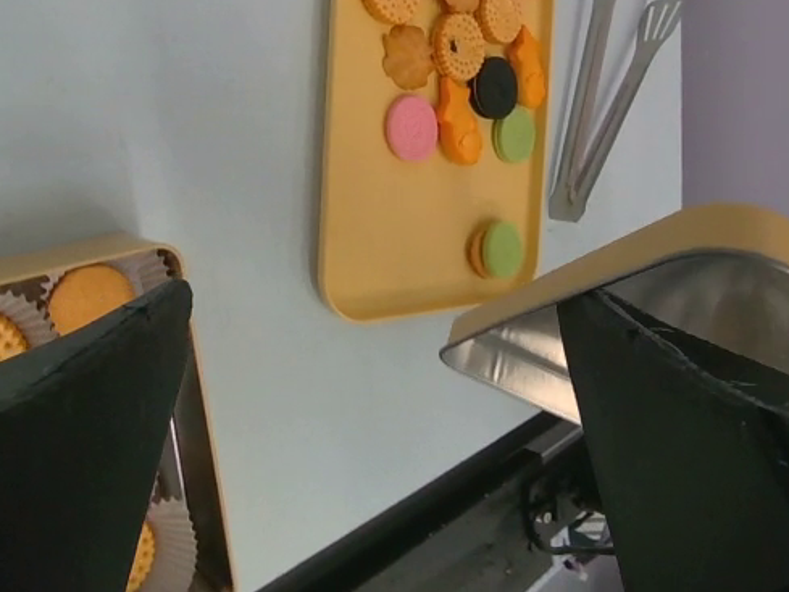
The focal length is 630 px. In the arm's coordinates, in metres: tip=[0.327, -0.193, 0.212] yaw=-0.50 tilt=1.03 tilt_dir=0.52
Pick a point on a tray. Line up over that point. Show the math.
Tray: at (397, 220)
Spot straight below the gripper: (128, 241)
Error right in the picture ≈ 0.192 m
Error up in the picture ≈ -0.002 m
Picture right, in the arm's axes = (cos(yaw), sin(yaw)) = (cos(-0.50), sin(-0.50)) = (0.878, -0.479)
Picture up, in the arm's axes = (-sin(yaw), cos(yaw)) = (0.479, 0.878)
Move = error right · picture right + error up · picture up = 0.192 · (0.878, -0.479) + (-0.002) · (0.479, 0.878) = (0.168, -0.094) m
Target = tip + move = (0.327, -0.193) + (0.168, -0.094) = (0.495, -0.287) m
Distance to move = √(0.168² + (-0.094)²) = 0.193 m
Lined up to begin with (within 0.02 m)? 0.193 ≥ 0.02, so no
